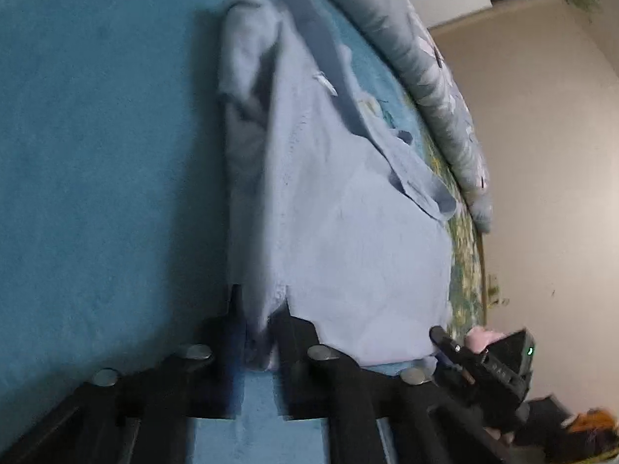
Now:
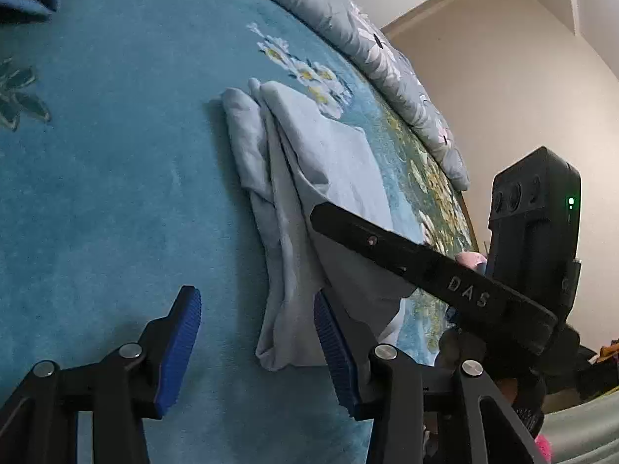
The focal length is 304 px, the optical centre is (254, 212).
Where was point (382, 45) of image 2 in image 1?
[441, 63]
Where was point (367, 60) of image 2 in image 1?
[421, 82]
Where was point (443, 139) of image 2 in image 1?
[480, 182]
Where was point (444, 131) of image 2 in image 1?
[482, 170]
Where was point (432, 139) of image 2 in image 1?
[470, 182]
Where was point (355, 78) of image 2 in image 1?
[402, 105]
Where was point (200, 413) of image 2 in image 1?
out of view
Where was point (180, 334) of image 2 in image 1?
on the gripper
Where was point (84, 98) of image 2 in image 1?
out of view
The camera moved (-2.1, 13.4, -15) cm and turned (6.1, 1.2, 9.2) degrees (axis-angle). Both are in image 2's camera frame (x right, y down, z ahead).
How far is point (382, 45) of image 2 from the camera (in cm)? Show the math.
Same point in image 1: (441, 63)
Lens distortion: too large to triangulate
Depth ≈ 63.9 cm
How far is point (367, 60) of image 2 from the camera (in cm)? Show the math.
Same point in image 1: (421, 82)
Lens distortion: too large to triangulate
Depth ≈ 60.2 cm
